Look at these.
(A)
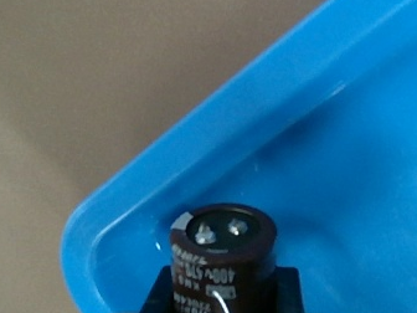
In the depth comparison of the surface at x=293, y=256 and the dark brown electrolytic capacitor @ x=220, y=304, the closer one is the dark brown electrolytic capacitor @ x=220, y=304.
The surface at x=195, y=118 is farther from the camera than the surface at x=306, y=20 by 0.8 in.
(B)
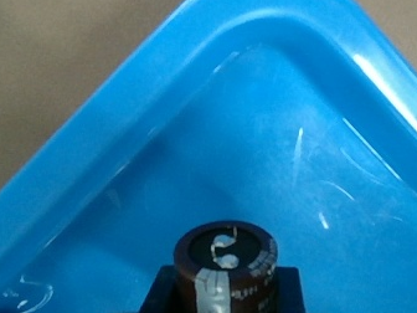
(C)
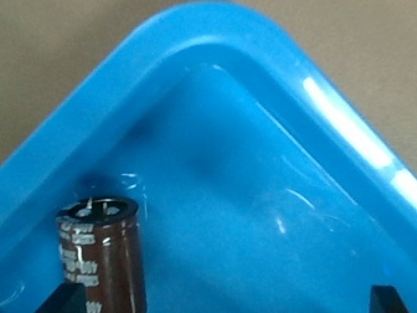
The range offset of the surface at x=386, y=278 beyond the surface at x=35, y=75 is 1.1 in.
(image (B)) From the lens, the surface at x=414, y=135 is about 5.5 in away.
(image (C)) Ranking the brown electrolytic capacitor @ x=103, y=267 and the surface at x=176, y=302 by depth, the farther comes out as the surface at x=176, y=302.
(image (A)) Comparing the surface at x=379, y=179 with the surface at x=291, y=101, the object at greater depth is the surface at x=379, y=179.
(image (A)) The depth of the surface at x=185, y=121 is 5.5 in.
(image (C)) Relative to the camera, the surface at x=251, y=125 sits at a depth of 7.6 in.
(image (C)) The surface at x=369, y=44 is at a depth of 7.4 in.
